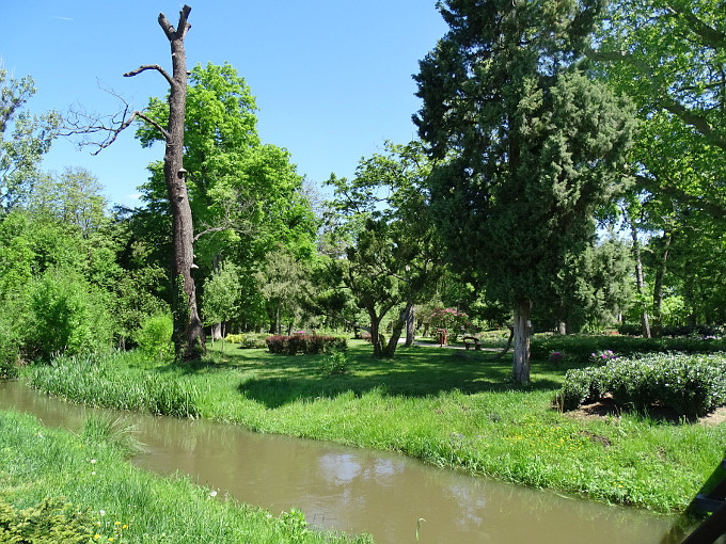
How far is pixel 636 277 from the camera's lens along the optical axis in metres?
31.5

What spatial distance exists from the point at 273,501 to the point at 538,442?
4.81 m

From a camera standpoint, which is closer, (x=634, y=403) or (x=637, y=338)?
(x=634, y=403)

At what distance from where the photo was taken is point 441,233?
13859 mm

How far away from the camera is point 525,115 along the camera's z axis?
12820 millimetres

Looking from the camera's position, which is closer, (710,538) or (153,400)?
(710,538)

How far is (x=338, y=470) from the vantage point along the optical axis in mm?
8812

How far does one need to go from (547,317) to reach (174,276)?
42.0ft

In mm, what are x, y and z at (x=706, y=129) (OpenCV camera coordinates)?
(10416, -4325, 15047)

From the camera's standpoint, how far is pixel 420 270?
19.5 metres

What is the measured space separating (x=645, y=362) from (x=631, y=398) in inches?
41.2

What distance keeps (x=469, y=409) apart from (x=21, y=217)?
27495 millimetres

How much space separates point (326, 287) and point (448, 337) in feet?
43.1

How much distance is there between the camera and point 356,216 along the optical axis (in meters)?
24.8

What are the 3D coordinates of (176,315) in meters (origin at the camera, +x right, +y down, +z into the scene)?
(-6.66, 1.55, 17.72)

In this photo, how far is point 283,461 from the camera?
9398 millimetres

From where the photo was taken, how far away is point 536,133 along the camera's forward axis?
41.9 ft

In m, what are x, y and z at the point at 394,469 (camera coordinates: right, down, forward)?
(0.56, 3.55, 8.89)

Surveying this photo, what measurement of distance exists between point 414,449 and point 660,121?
53.4ft

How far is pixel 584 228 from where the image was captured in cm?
1284

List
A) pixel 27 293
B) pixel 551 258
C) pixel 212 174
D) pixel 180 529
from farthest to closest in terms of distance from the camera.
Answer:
pixel 212 174 > pixel 27 293 > pixel 551 258 > pixel 180 529

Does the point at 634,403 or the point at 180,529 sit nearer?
the point at 180,529

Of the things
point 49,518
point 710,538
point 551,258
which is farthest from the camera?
point 551,258
